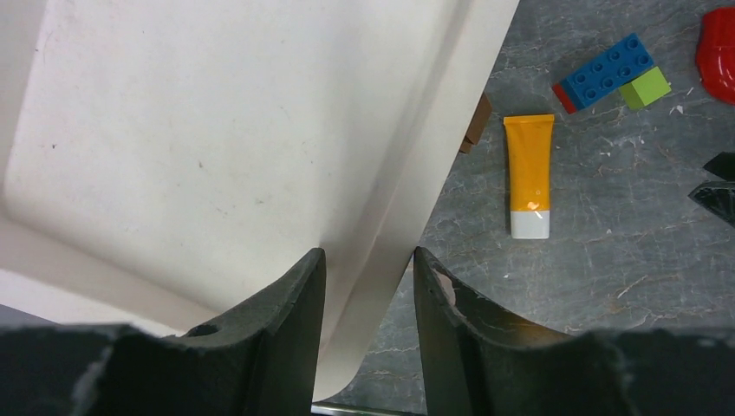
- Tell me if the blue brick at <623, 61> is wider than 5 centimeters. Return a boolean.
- False
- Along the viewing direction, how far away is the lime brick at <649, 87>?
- ~32.3 centimeters
